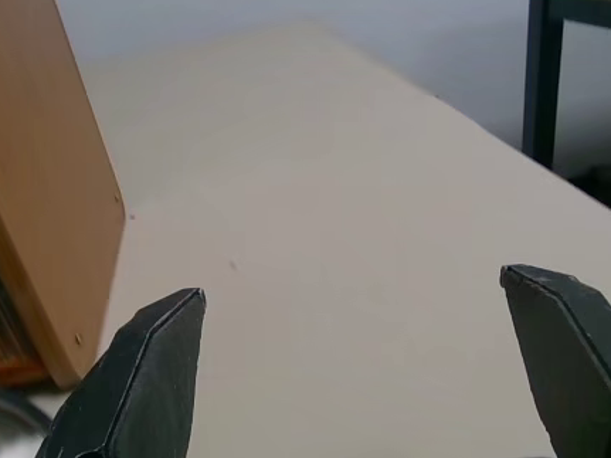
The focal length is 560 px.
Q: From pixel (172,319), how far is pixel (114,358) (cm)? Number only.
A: 1.4
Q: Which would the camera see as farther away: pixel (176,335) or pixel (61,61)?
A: pixel (61,61)
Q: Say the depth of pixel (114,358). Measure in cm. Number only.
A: 7.8
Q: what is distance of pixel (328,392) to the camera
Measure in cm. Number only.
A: 20.6
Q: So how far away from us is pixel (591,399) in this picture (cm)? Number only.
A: 7.3
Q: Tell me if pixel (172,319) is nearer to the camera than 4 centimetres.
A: nope
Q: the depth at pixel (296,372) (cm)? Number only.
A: 21.8
